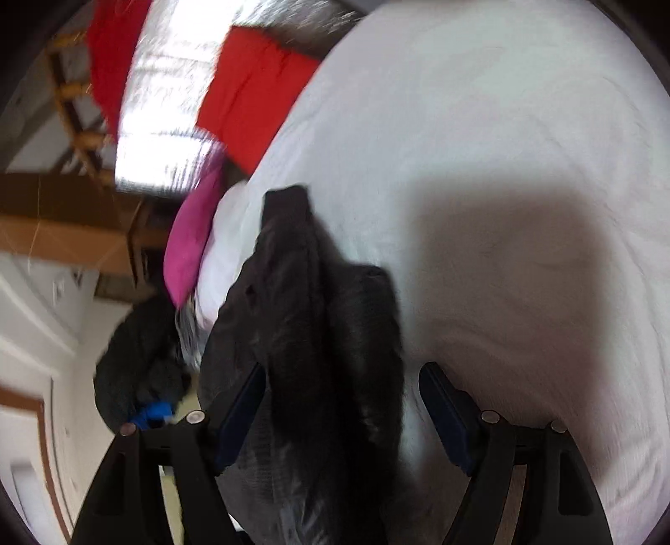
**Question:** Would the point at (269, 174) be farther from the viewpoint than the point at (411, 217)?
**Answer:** yes

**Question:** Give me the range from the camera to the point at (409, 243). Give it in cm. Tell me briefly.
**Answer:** 15.7 cm, roughly.

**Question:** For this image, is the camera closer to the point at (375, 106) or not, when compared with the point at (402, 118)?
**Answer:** no

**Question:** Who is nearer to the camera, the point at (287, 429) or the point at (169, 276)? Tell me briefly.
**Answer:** It looks like the point at (287, 429) is nearer.

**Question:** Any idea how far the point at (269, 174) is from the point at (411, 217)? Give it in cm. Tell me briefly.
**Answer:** Around 44.6 cm, point to point.

